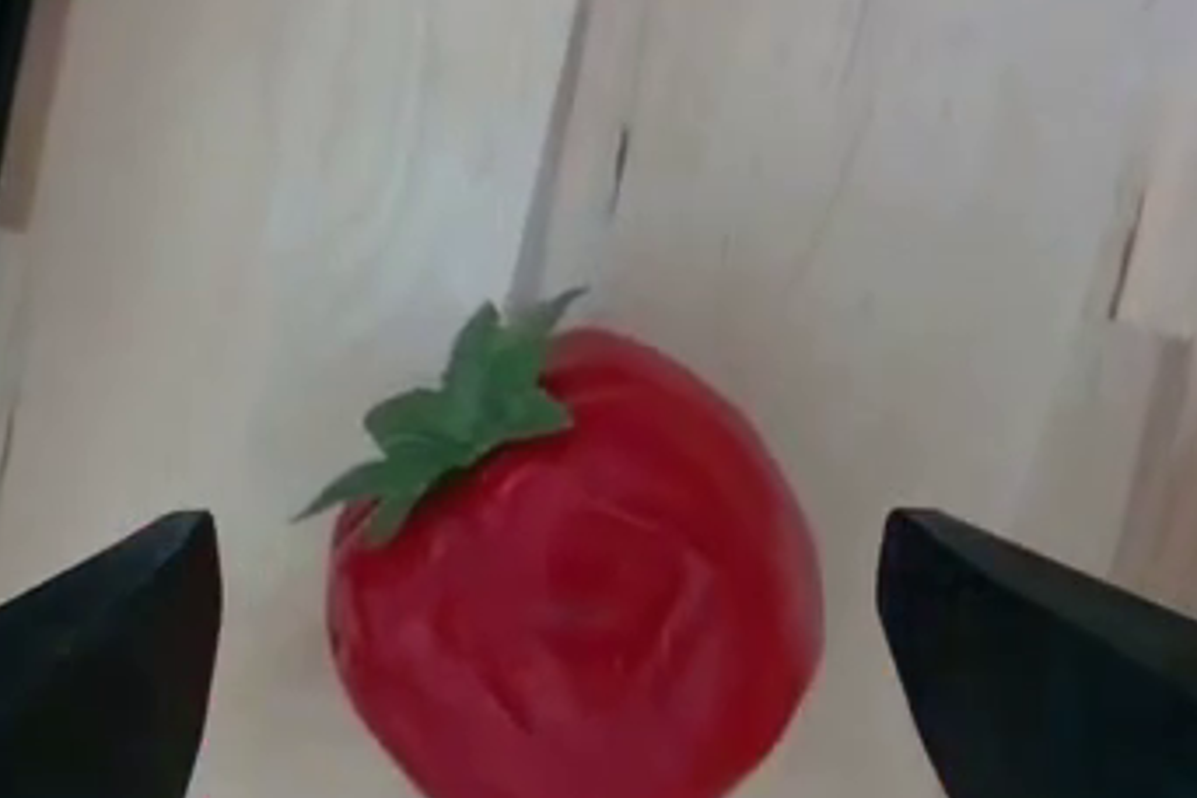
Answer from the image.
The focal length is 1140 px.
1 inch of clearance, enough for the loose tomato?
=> no
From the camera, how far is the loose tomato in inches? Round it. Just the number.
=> 5
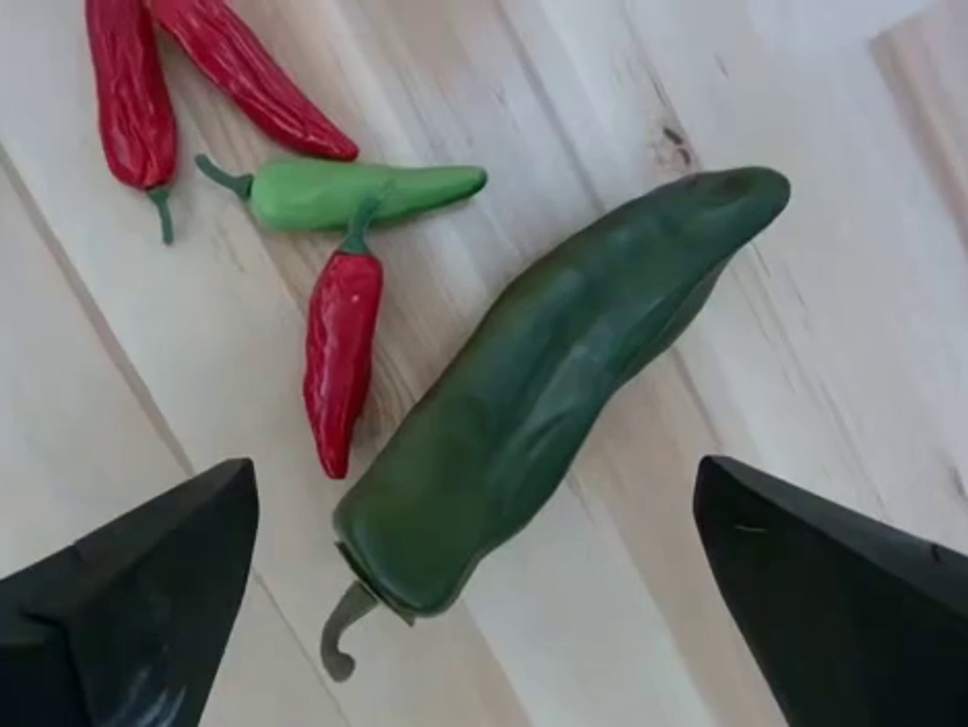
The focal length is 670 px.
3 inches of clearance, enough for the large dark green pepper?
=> yes
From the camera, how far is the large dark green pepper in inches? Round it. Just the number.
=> 6
